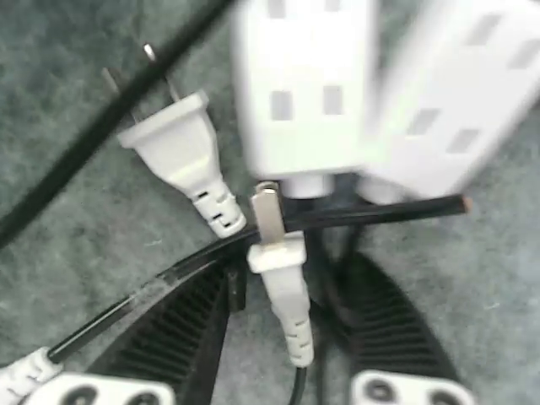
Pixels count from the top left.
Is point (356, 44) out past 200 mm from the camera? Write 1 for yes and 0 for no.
0

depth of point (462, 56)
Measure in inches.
3.3 in

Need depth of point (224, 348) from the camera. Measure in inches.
5.1 in

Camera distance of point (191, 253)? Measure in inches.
4.5 in

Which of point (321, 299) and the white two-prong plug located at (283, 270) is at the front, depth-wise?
the white two-prong plug located at (283, 270)

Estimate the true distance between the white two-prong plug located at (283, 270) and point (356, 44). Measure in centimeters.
5.6 cm

